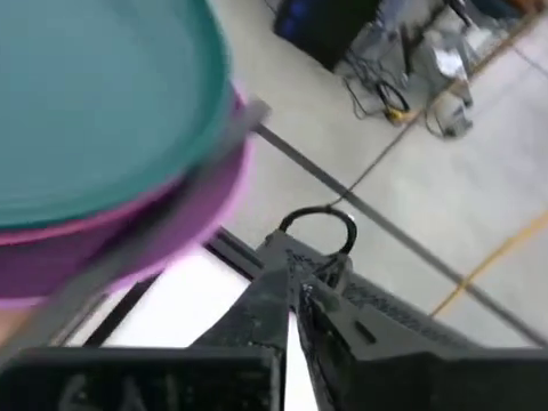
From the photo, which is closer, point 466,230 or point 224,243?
point 224,243

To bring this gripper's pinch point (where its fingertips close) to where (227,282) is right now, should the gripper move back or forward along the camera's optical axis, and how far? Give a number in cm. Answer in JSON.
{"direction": "forward", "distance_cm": 22.8}

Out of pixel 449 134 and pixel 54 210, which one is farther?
pixel 449 134

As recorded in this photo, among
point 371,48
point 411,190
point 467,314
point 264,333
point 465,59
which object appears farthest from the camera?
point 465,59

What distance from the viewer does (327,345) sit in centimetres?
7.2

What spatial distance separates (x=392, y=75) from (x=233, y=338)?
8.844 ft

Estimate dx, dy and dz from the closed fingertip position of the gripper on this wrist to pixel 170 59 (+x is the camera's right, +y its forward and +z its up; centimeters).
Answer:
(-4.7, 4.2, 8.0)

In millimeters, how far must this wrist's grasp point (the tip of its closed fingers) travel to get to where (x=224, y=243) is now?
238

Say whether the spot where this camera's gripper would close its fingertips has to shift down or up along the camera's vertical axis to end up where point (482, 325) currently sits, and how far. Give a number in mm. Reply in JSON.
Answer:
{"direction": "down", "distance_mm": 549}

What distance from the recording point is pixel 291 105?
197.4 centimetres

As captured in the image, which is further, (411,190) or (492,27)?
(492,27)

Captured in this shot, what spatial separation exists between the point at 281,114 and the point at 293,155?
0.254m

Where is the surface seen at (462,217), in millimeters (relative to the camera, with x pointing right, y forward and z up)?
(1059, 2137, -68)

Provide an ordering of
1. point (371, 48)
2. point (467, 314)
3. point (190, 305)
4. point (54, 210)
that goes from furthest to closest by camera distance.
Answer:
point (371, 48) > point (467, 314) > point (190, 305) > point (54, 210)

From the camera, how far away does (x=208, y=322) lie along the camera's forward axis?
311 mm

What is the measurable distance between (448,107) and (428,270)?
1.410 metres

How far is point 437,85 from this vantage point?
2622mm

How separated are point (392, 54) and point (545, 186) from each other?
1.452 m

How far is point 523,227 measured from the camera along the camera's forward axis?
2.347 metres

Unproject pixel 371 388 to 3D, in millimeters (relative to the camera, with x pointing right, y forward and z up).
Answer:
(14, 52, -26)

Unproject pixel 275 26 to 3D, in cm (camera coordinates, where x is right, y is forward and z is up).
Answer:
(0.6, 222.2, 107.9)

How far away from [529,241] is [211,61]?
2.663 meters

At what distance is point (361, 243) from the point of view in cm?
170.7

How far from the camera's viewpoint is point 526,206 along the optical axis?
2.502 meters

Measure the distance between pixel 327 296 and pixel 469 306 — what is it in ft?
6.651

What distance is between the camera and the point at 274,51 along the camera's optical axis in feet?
7.055

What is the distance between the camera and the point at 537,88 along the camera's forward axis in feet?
12.225
